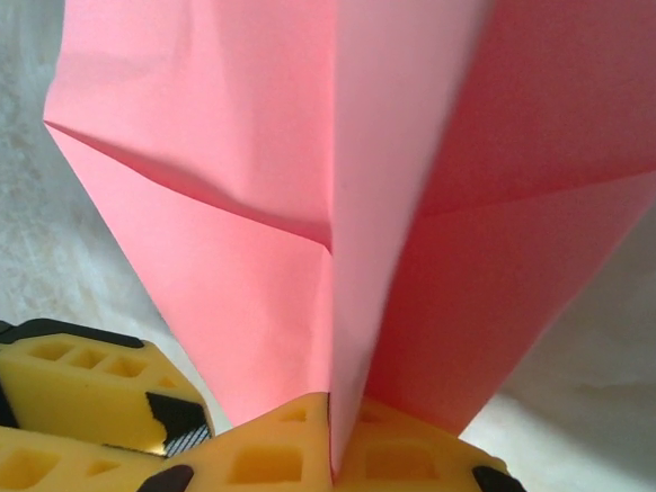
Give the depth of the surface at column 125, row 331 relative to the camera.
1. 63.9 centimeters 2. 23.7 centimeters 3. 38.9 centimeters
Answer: 2
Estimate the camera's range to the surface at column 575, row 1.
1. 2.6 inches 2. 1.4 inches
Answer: 1
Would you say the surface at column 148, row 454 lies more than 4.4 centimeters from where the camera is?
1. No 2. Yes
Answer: 2
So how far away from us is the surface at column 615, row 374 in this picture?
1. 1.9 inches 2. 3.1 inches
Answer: 2
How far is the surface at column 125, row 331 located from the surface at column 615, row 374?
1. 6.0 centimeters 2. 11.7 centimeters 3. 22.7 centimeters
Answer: 3
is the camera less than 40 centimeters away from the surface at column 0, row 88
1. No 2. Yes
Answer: 2
